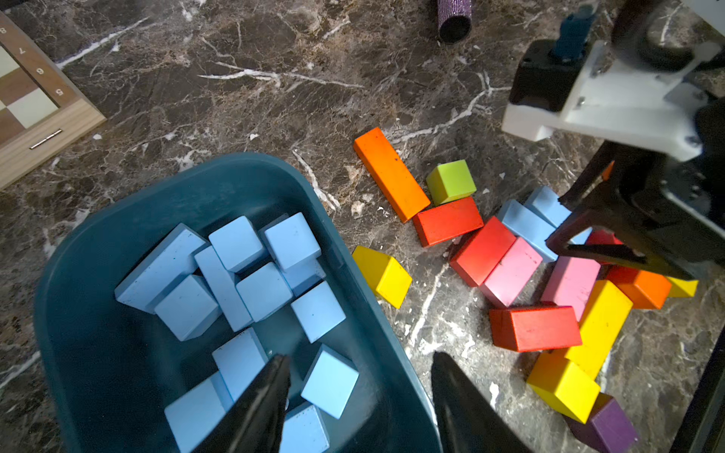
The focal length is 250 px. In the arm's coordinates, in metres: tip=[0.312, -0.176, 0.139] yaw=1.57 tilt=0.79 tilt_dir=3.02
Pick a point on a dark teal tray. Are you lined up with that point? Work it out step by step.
Dark teal tray: at (242, 161)
Where the gripper would land, going straight down: (338, 333)
Gap right in the picture ≈ -0.071 m
Gap up in the picture ≈ 0.108 m
Picture right, in the arm's axes = (cos(yaw), sin(yaw)) = (cos(1.57), sin(1.57)) = (0.001, 1.000)
Picture up, in the arm's axes = (-sin(yaw), cos(yaw)) = (-1.000, 0.001)
Move = gap right · picture right + gap up · picture up = -0.071 · (0.001, 1.000) + 0.108 · (-1.000, 0.001) = (-0.108, -0.071) m
New position = tip + move = (0.312, -0.176) + (-0.108, -0.071) = (0.204, -0.247) m
Length of the move = √((-0.108)² + (-0.071)²) = 0.129 m
Lined up (within 0.02 m)? 0.129 ≥ 0.02, so no
